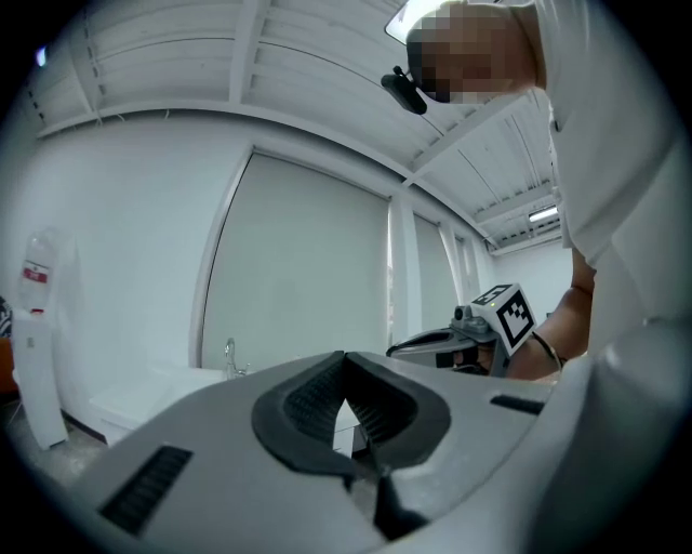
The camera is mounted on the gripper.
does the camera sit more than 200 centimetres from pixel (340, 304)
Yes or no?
No.
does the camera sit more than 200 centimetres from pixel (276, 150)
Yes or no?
No.
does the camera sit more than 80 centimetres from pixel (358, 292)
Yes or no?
Yes.
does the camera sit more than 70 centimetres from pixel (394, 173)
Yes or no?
Yes.
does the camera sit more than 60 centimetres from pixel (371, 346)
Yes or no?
Yes.
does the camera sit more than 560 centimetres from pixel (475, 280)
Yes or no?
No.
